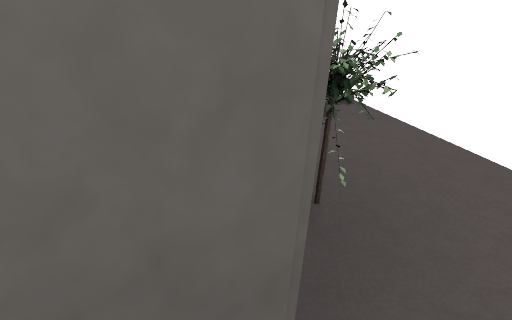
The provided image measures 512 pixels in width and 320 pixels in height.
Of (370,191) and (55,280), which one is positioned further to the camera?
(370,191)

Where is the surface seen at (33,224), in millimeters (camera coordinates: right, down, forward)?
(-824, 239, 1316)

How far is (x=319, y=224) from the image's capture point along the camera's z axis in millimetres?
4511

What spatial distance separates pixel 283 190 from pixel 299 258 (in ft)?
1.762

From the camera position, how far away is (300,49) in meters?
1.435

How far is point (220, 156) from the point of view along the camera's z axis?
1.499m

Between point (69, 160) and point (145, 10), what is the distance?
23.16 inches

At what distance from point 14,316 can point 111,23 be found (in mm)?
1228

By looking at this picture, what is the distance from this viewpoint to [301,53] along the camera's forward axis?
144.4cm

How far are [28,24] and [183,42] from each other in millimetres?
465

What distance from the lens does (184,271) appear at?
168.2cm

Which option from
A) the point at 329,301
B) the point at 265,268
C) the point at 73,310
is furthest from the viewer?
the point at 329,301

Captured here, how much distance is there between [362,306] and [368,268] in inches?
22.13

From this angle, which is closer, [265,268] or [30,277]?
[30,277]

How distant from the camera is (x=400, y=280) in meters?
3.682

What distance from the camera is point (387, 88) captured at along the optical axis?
3.744 metres

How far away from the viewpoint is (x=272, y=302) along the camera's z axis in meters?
2.020

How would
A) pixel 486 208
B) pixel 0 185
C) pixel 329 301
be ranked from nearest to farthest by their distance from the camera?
pixel 0 185 < pixel 329 301 < pixel 486 208

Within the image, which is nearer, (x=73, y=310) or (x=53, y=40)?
(x=53, y=40)

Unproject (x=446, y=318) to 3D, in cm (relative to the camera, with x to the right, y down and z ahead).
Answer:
(175.3, 145.9, 326.9)

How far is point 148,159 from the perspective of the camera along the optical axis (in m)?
1.382

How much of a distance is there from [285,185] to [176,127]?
0.608 m

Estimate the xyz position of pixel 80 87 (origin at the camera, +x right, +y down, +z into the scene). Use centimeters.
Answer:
(-58.6, -24.2, 118.6)
